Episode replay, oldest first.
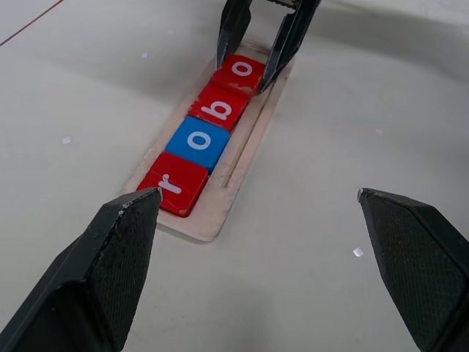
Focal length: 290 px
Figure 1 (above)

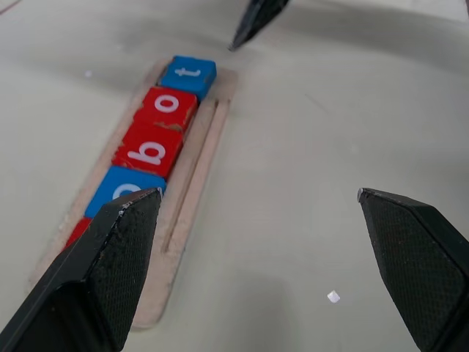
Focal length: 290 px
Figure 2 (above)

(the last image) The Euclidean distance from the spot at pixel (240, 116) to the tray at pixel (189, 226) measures 77 mm.
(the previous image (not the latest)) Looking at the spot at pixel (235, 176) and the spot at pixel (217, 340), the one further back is the spot at pixel (235, 176).
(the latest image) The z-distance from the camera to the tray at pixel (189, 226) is 135 mm.
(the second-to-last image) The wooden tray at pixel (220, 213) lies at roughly 152 mm from the camera.
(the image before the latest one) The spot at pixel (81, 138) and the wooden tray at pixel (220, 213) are 96 mm apart.
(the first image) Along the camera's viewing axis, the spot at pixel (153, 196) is 93 mm out.
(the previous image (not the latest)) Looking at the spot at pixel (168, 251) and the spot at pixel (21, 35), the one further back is the spot at pixel (21, 35).
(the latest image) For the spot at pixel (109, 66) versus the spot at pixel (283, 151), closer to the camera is the spot at pixel (283, 151).
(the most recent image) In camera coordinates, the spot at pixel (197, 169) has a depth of 154 mm.
